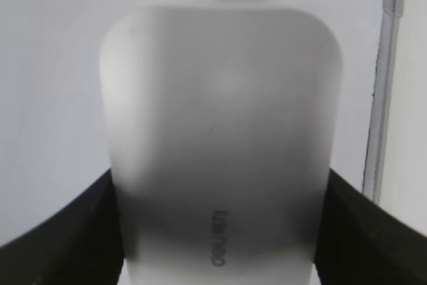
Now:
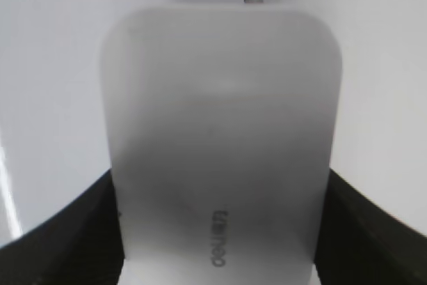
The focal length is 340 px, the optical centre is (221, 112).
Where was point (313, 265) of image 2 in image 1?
on the gripper
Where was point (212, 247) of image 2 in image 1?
moved
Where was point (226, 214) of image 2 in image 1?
moved
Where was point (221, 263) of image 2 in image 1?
moved
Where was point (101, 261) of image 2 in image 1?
on the gripper
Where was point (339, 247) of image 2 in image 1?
on the gripper
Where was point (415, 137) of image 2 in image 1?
out of view
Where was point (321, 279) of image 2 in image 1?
on the gripper
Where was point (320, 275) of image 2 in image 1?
on the gripper
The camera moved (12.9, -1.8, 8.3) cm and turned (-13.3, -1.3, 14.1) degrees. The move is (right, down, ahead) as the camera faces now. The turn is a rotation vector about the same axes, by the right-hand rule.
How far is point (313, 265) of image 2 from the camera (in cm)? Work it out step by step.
Same point in image 1: it moves with the camera, so can't triangulate
Depth ≈ 11.0 cm
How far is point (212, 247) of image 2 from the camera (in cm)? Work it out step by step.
Same point in image 1: it moved, so can't triangulate
Depth ≈ 10.5 cm
